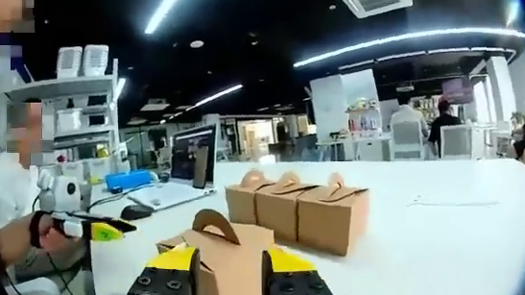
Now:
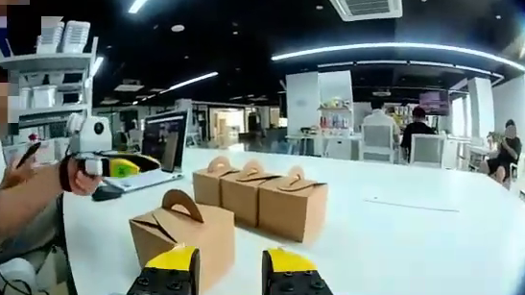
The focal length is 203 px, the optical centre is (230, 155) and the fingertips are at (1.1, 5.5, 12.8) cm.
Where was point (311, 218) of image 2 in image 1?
[354, 229]
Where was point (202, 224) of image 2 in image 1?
[238, 245]
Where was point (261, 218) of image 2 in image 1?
[301, 233]
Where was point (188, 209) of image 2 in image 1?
[222, 230]
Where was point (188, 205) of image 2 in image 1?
[222, 225]
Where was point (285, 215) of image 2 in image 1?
[327, 228]
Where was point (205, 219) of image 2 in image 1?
[242, 240]
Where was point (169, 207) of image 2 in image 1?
[200, 228]
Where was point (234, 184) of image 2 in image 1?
[270, 197]
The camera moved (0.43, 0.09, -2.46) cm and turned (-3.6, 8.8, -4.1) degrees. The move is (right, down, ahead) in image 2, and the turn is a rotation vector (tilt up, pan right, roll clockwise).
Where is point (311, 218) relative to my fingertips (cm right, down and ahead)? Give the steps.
Same point in image 1: (354, 229)
Lens distortion: too large to triangulate
Estimated depth ≈ 30.6 cm
Right of the camera ≈ 13.5 cm
Down from the camera ≈ 10.5 cm
Offset = (right, down, depth) − fingertips = (13.5, 10.5, 30.6) − (1.1, 5.5, 12.8) = (12.4, 5.0, 17.8) cm
Between the fingers? no
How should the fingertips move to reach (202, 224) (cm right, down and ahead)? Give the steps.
Same point in image 1: (238, 245)
Lens distortion: small
With the camera's turn undone = (238, 245) rotated by (3.6, -8.8, 4.1) degrees = (201, 230)
Parallax in y = 230 − 224 = 6 px, too small to triangulate
Estimated depth ≈ 21.4 cm
Right of the camera ≈ -3.1 cm
Down from the camera ≈ 7.7 cm
Offset = (right, down, depth) − fingertips = (-3.1, 7.7, 21.4) − (1.1, 5.5, 12.8) = (-4.2, 2.2, 8.6) cm
Between the fingers? no
